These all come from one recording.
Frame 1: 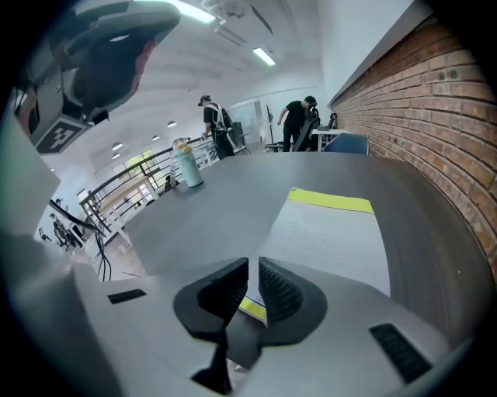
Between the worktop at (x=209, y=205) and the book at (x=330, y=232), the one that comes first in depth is the book.
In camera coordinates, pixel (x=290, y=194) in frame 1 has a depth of 28.4 cm.
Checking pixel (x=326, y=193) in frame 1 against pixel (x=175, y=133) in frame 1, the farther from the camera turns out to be pixel (x=175, y=133) in frame 1.
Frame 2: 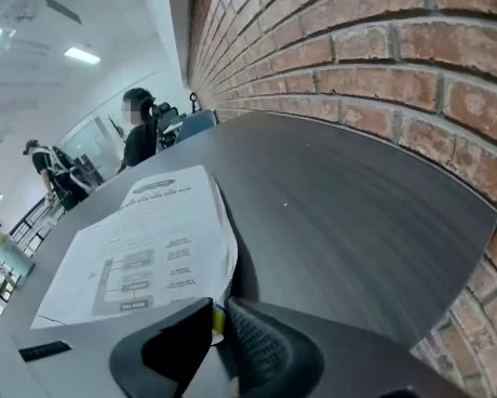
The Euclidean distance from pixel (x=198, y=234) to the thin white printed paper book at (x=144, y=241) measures 7.1 cm.
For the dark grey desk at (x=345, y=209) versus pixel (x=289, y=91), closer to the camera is the dark grey desk at (x=345, y=209).
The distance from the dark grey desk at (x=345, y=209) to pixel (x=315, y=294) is 8.6 cm.
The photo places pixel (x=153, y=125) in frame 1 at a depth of 434.9 cm.
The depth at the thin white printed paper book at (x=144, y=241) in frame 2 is 15.7 cm.
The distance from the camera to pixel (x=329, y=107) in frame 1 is 294.5 cm.
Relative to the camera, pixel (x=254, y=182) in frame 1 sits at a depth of 39.8 cm.
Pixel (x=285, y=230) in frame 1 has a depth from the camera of 19.8 cm.
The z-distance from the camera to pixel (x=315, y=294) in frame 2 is 9.6 cm.
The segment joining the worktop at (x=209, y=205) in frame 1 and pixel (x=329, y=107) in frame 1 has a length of 498.5 cm.
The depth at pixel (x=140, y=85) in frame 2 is 353.3 cm.
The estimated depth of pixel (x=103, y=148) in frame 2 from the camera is 381.4 cm.
